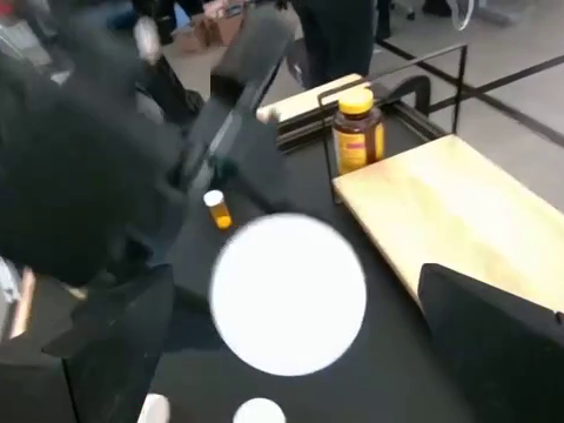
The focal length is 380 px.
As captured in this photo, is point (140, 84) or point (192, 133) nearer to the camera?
point (140, 84)

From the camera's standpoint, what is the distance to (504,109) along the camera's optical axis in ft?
6.81

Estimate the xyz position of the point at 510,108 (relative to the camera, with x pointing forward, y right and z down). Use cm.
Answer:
(207.3, 120.3, -54.3)

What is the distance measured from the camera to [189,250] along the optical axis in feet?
1.90

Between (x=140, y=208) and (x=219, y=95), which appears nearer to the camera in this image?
(x=140, y=208)

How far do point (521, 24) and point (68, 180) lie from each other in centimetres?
340.1

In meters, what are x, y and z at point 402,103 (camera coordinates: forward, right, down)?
(0.715, 0.221, -0.198)

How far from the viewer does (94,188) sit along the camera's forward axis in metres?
0.09

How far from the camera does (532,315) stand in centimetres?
7.4

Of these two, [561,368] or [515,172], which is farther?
[515,172]

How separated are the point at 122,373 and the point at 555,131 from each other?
227.0 cm

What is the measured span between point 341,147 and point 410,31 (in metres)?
2.83

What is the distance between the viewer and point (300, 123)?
74.3cm

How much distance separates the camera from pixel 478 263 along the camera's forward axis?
16.46 inches

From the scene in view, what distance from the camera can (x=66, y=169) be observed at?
0.09 metres

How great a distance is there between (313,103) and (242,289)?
73.2 centimetres

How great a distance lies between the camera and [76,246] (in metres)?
0.10
